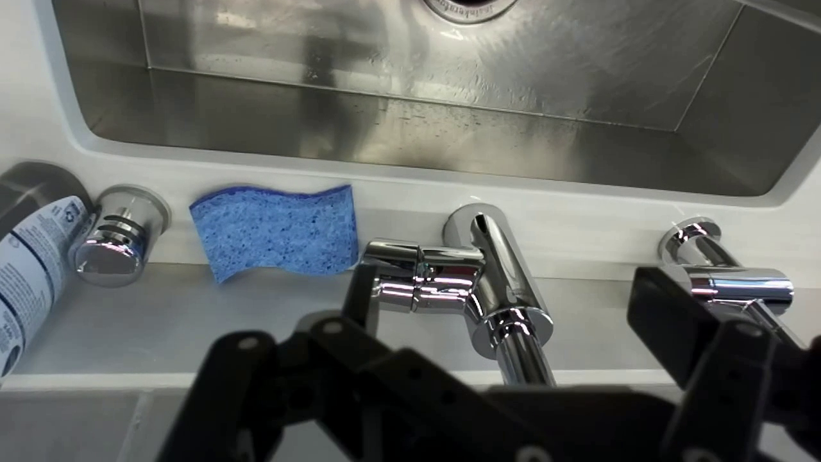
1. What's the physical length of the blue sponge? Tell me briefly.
Estimated 10.6 cm.
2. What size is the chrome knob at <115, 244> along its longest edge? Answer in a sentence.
It's about 6.8 cm long.
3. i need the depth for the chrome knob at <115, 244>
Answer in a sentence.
The camera is 28.3 cm from the chrome knob at <115, 244>.
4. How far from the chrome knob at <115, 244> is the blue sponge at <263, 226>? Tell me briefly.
~8.9 cm
